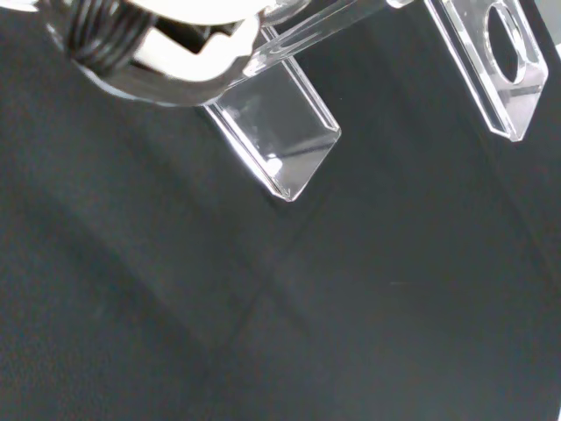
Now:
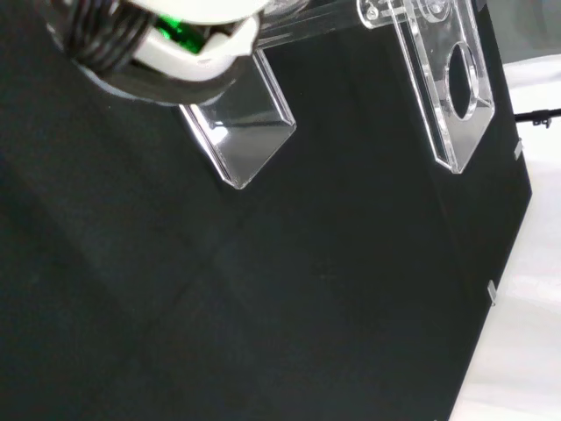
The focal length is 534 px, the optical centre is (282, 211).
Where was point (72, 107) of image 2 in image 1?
[115, 140]
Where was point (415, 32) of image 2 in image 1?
[446, 1]
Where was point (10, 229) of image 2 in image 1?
[70, 265]
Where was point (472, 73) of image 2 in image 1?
[516, 34]
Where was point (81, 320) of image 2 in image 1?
[150, 350]
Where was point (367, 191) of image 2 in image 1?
[427, 189]
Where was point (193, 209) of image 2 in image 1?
[247, 227]
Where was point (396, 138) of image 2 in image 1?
[450, 131]
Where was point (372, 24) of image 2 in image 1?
[399, 3]
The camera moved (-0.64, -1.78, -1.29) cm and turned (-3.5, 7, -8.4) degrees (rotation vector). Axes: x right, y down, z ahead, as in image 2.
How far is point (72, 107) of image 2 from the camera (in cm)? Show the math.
Match in image 1: (115, 140)
Lens distortion: small
Corrected for the turn = (115, 140) rotated by (3.5, -7, 8.4) degrees = (54, 72)
Parallax in y = 72 - 107 = -35 px
Pixels from centre = 72 - 211 = -139 px
Depth = (focal length · move down - pixels from centre · move ahead) / parallax = (534 · (-1.78) - (-139) · (-1.29)) / (-35) = (-950.52 - 179.31) / (-35) = -1129.83 / (-35) = 32.3 cm
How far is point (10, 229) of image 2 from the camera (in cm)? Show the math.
Match in image 1: (70, 265)
Lens distortion: small
Corrected for the turn = (70, 265) rotated by (3.5, -7, 8.4) degrees = (-13, 196)
Parallax in y = 196 - 229 = -33 px
Pixels from centre = 196 - 211 = -15 px
Depth = (focal length · move down - pixels from centre · move ahead) / parallax = (534 · (-1.78) - (-15) · (-1.29)) / (-33) = (-950.52 - 19.35) / (-33) = -969.87 / (-33) = 29.4 cm
